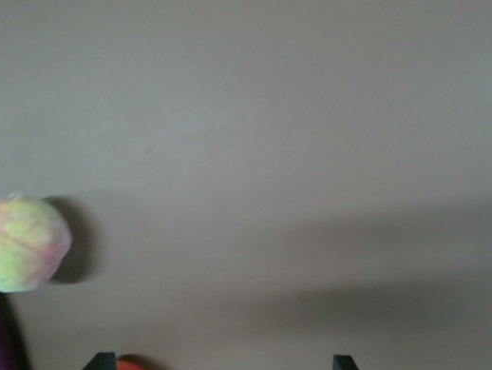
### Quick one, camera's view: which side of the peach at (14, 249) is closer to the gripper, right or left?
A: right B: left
A: right

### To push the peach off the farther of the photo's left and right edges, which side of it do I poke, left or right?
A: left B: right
A: left

